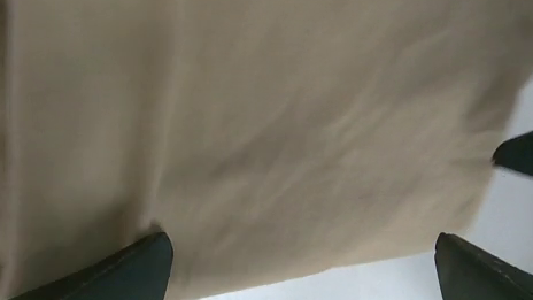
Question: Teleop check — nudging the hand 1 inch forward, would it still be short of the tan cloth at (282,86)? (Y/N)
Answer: Y.

